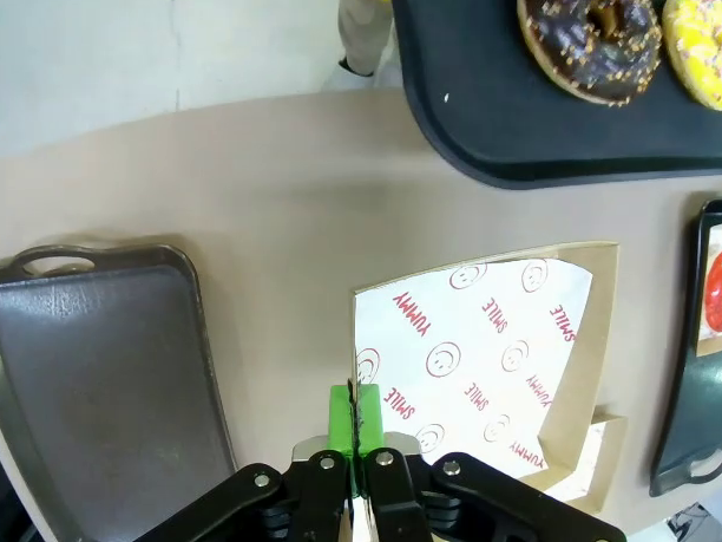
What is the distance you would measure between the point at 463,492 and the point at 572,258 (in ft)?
0.413

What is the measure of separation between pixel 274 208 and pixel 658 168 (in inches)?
11.05

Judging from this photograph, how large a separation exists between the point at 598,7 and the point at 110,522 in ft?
2.127

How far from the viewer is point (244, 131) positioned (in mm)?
318

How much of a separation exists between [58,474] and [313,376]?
0.340m

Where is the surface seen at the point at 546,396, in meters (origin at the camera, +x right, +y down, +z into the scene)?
(0.096, 0.065, 0.201)

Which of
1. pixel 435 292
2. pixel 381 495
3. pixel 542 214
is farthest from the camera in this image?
pixel 542 214

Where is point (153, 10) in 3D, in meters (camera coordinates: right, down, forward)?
(-0.384, -0.485, 0.622)

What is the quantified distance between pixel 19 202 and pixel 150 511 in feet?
1.147

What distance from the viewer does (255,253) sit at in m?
0.338

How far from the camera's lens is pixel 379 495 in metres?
0.086

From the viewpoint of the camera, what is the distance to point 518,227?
1.149 ft

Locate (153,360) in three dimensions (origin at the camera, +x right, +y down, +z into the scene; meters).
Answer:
(-0.185, 0.079, 0.346)

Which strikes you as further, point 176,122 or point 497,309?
point 176,122

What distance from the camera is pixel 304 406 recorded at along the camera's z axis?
367mm

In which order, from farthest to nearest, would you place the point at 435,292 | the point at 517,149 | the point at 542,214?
the point at 542,214, the point at 517,149, the point at 435,292

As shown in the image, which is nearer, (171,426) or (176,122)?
(176,122)

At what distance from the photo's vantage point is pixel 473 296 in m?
0.165

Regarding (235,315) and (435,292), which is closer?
(435,292)

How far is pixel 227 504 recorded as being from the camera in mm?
83

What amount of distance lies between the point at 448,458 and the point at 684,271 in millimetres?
436

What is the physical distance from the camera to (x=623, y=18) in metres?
0.177

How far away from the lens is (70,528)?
14.91 inches
